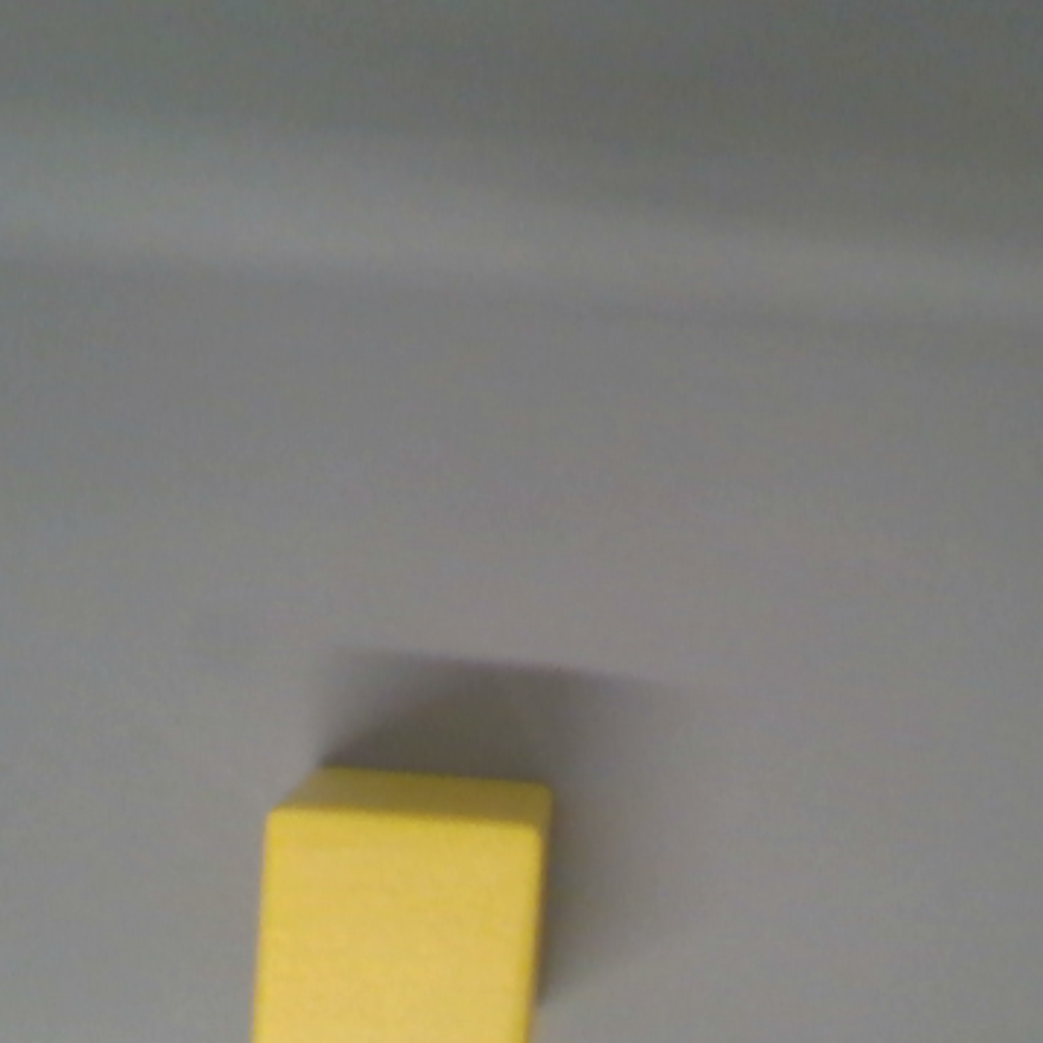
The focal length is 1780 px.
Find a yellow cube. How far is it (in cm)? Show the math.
Pixel: (404, 880)
Edges: (261, 918), (534, 939)
Span in the image = sqrt((534 - 261)^2 + (939 - 918)^2) = 274 px
Actual span: about 4.3 cm
Distance = focal length * actual span / span in the image = 1780 * 4.3 / 274 = 27.9 cm
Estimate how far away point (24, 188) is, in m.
0.313
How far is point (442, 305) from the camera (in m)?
0.314
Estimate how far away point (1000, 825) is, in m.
0.319
